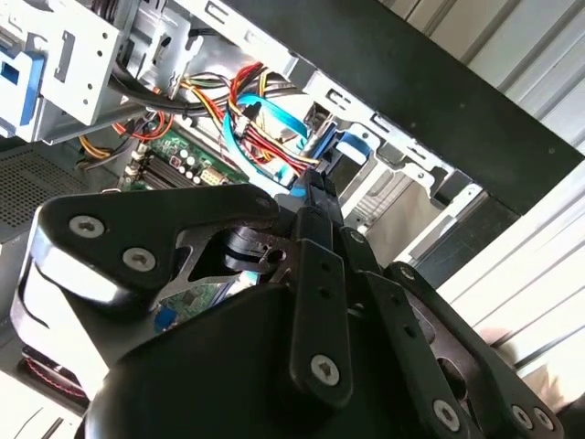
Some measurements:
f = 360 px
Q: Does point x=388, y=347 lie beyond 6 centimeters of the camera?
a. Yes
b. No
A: a
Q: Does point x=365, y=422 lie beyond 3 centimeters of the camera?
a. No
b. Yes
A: b
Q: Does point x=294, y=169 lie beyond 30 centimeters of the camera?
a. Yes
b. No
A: b
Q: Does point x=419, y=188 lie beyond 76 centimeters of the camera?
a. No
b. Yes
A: a
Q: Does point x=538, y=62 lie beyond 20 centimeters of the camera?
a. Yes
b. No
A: a
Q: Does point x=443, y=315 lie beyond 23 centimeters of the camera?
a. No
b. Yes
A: a
